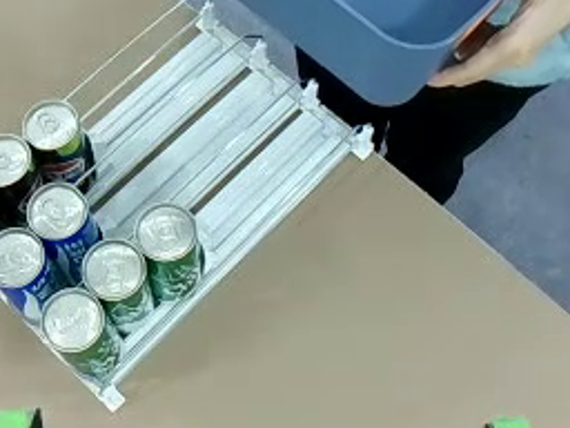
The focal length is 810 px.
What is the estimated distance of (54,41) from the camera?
0.866 metres

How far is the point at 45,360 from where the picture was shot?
0.734 m

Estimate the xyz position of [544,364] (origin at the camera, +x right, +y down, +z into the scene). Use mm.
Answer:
(260, 150, 765)

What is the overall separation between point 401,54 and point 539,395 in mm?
391

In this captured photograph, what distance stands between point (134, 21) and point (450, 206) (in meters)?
1.112

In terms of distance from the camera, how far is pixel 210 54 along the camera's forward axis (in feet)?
2.840

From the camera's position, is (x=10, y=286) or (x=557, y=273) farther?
(x=557, y=273)

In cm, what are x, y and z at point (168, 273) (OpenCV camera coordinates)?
(-9.7, 4.9, 66.2)

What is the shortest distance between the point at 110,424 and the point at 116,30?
435mm

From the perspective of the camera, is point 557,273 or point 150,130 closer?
point 150,130

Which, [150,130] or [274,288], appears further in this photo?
[150,130]

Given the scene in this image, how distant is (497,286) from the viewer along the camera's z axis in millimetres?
792

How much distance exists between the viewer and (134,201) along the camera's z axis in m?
0.796

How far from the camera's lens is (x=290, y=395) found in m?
0.738

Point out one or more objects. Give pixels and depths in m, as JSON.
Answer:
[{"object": "dispenser", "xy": [230, 114], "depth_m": 0.840}]

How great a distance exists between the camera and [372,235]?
80.4cm

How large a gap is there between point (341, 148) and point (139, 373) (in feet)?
1.012

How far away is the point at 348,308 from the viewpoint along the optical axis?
773mm
